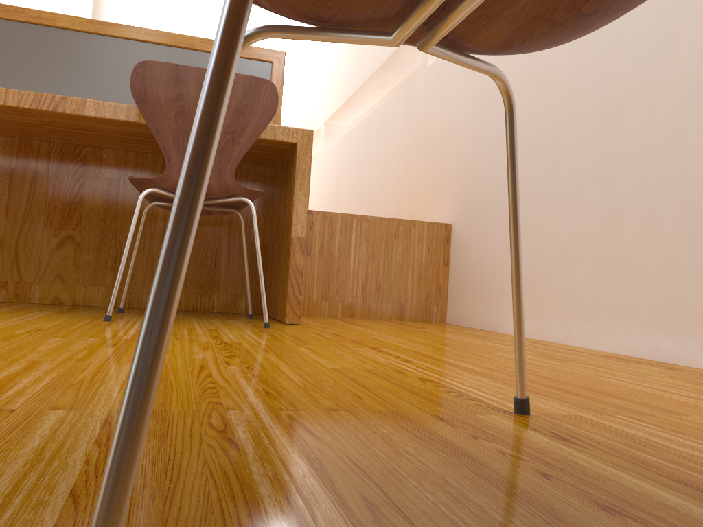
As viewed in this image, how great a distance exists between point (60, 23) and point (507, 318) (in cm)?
187

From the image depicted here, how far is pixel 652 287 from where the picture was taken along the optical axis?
1458 mm

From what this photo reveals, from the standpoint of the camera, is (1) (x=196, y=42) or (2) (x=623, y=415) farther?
(1) (x=196, y=42)

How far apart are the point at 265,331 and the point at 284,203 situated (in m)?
0.61

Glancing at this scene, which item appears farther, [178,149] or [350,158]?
[350,158]

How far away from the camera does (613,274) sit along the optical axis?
1.59 metres

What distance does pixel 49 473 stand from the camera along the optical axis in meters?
0.39

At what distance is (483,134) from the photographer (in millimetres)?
2339

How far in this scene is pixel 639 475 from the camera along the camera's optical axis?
0.47 metres

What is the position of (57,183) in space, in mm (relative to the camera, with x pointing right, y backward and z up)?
(-1014, -2099, 276)

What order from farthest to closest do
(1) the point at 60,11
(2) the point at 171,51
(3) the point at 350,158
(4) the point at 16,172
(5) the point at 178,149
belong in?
(1) the point at 60,11
(3) the point at 350,158
(2) the point at 171,51
(4) the point at 16,172
(5) the point at 178,149

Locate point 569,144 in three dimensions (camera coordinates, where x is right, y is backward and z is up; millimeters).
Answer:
(649, -1812, 355)

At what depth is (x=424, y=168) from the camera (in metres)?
2.89

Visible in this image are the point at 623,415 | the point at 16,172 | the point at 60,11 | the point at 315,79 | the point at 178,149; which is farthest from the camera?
the point at 60,11

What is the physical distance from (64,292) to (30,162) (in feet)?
1.50

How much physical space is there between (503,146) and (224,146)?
104cm

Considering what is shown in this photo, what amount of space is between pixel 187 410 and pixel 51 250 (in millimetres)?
1745

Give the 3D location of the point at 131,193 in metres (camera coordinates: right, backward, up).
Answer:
(-0.78, -2.17, 0.25)

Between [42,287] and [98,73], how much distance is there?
79cm

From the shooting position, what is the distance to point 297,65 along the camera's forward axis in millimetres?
7259

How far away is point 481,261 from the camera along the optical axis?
2282mm

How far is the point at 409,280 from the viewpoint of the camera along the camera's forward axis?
250 cm
